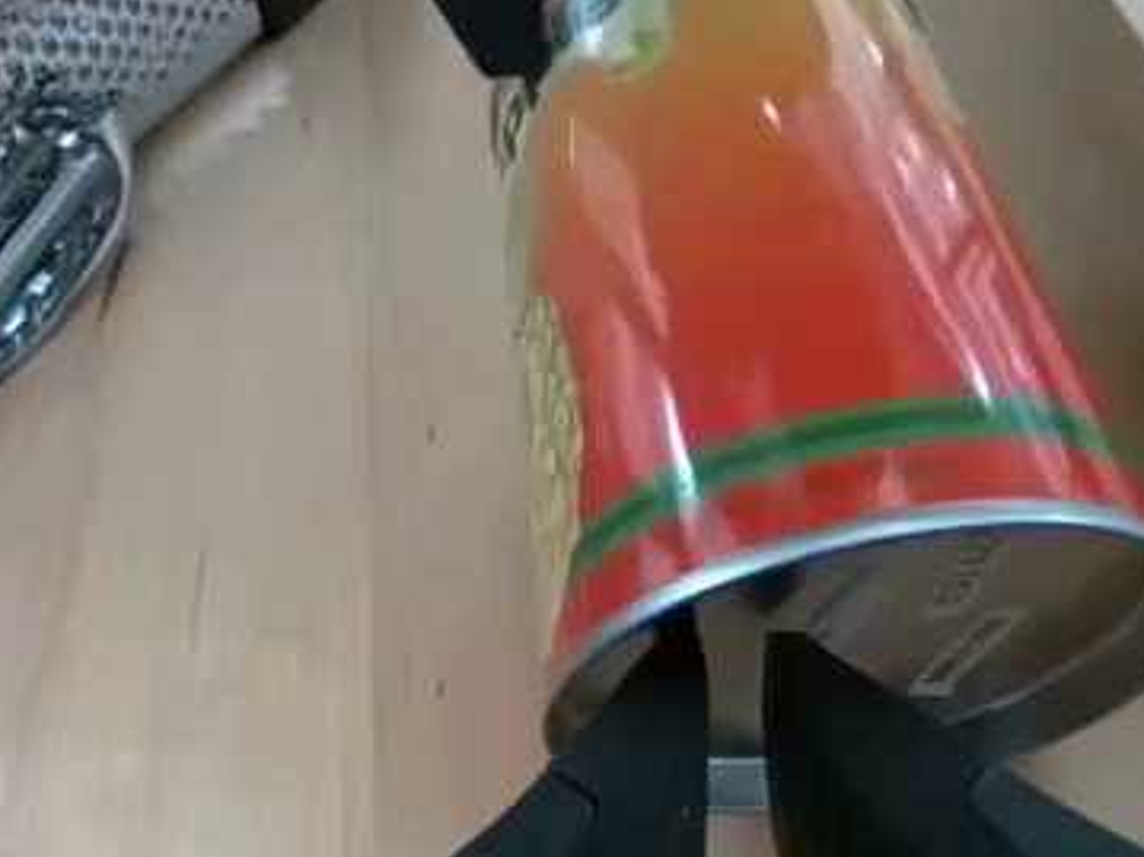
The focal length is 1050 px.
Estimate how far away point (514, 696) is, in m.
0.15
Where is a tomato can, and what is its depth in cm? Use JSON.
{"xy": [833, 469], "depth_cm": 9.3}
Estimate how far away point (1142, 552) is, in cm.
9.8
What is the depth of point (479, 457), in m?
0.17
